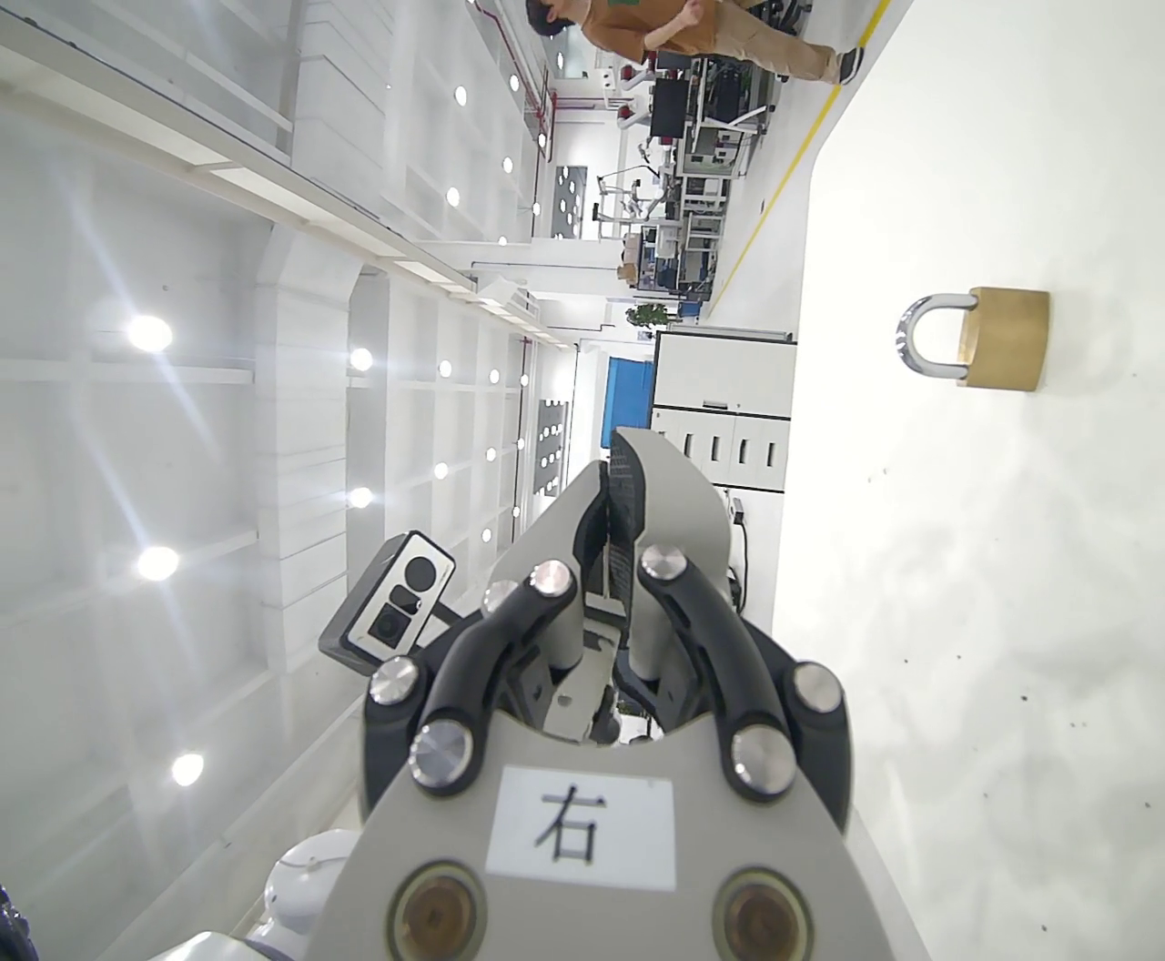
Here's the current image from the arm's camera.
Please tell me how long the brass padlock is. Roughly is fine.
It measures roughly 64mm.
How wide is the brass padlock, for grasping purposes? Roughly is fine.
I'd put it at 43mm.
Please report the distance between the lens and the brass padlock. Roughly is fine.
177mm from the camera.
